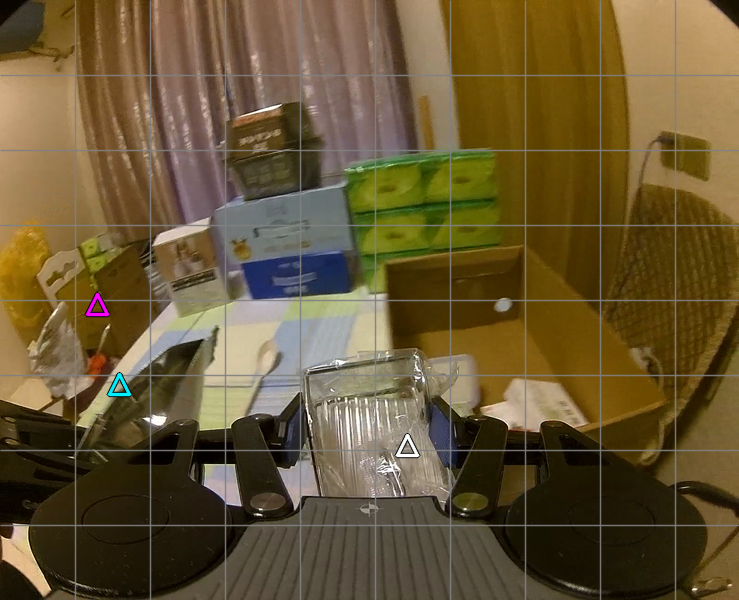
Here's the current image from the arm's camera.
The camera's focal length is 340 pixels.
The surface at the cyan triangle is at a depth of fifty-three centimetres.
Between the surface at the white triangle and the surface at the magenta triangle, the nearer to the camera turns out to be the surface at the white triangle.
